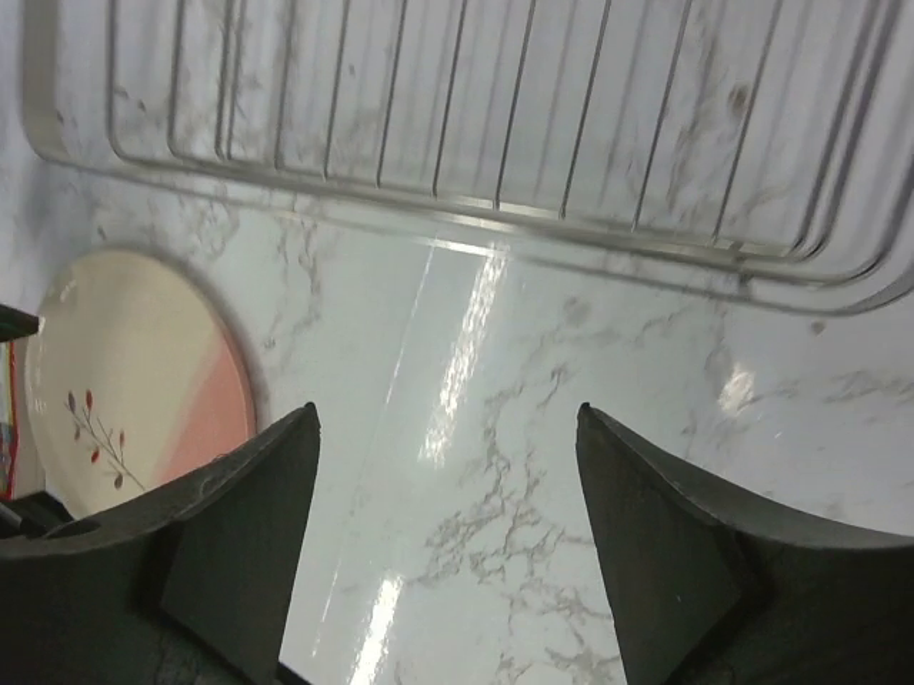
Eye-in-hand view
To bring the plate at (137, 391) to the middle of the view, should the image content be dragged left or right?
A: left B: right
B
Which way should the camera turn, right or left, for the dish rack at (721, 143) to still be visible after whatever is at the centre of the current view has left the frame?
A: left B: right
B
